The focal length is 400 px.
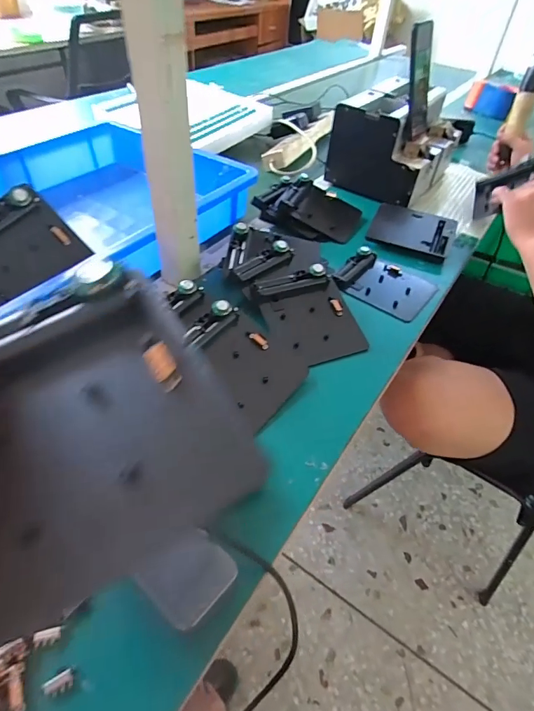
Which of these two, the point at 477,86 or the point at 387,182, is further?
the point at 477,86

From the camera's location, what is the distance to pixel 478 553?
1.085 meters

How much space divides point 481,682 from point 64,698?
1017 mm

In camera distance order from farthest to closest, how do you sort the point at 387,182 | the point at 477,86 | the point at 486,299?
the point at 477,86, the point at 486,299, the point at 387,182

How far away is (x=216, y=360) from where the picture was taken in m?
0.433

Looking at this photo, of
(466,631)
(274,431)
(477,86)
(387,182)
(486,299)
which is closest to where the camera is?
(274,431)

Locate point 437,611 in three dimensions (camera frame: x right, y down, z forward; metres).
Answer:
(0.416, 0.626, 0.984)

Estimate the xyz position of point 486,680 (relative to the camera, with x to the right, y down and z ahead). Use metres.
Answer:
(0.491, 0.727, 0.902)

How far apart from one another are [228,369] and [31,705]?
11.55 inches

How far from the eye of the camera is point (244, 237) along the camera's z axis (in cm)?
57.1

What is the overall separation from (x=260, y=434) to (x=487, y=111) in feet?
4.525

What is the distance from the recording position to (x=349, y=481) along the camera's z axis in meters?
1.222

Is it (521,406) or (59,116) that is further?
(59,116)

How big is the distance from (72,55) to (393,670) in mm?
2275

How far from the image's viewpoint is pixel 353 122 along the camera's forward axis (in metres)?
0.733

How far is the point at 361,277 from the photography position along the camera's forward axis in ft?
1.984

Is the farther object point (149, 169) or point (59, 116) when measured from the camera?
point (59, 116)

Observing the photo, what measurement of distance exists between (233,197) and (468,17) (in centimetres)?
185.3

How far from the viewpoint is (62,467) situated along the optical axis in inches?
6.40

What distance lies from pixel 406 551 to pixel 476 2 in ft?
7.010

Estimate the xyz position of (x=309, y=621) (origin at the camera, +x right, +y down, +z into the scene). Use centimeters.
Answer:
(10.1, 63.5, 96.1)

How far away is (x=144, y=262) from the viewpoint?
22.63 inches

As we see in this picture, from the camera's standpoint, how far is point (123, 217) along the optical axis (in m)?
0.700
